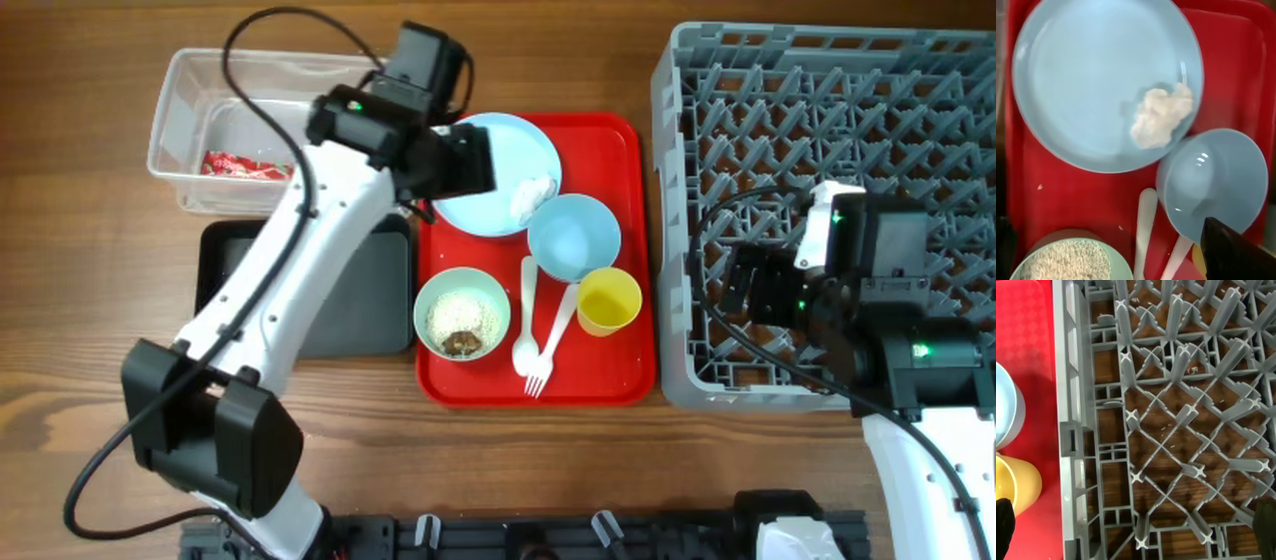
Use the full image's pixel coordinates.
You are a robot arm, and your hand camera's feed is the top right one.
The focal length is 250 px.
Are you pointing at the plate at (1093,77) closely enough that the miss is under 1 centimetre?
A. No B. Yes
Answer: A. No
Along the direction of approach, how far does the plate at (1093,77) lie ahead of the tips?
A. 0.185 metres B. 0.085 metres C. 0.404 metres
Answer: A. 0.185 metres
